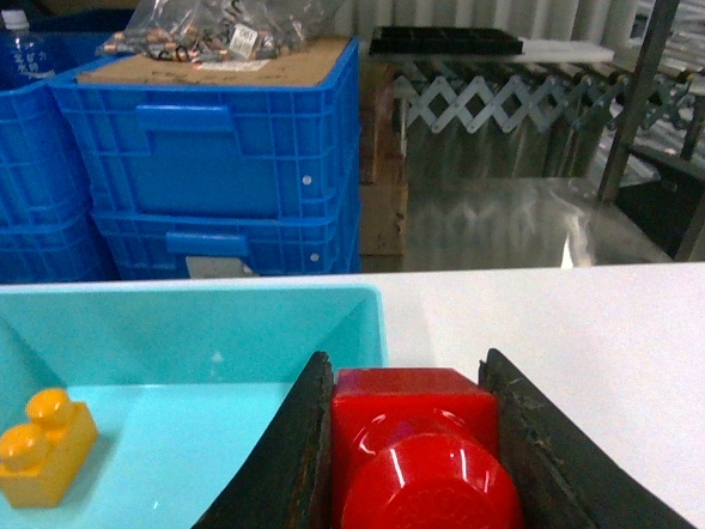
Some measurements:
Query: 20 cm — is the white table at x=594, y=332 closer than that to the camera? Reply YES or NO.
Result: NO
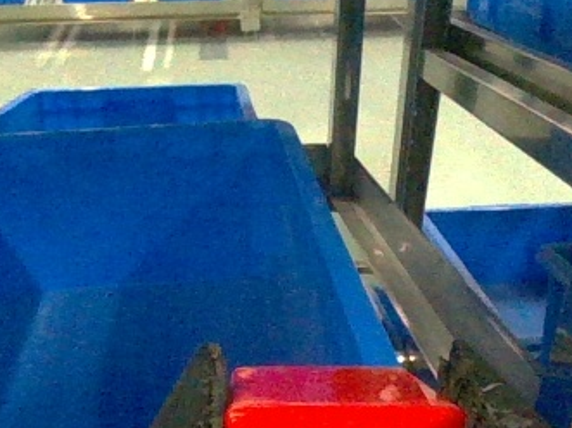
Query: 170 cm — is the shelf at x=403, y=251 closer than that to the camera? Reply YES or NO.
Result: YES
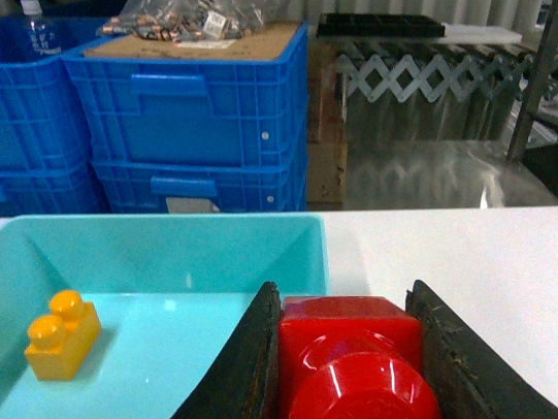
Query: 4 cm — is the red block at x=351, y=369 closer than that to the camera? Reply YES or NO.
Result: NO
